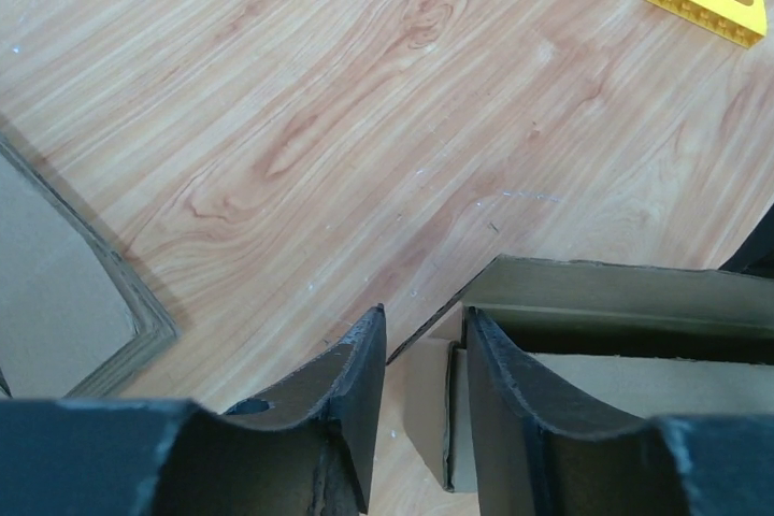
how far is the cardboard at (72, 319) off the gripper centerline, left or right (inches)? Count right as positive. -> -5.9
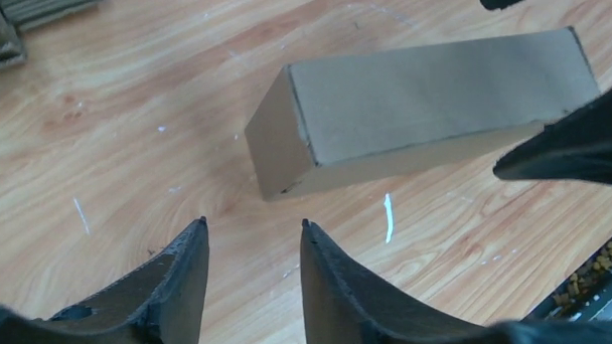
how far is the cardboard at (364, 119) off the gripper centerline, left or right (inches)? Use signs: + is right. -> 2.0
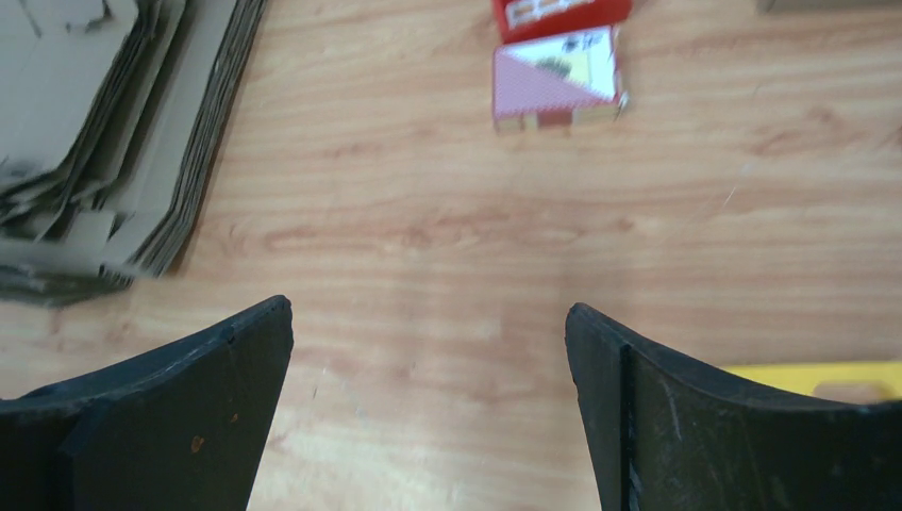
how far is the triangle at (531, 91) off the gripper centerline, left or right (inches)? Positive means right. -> 2.7
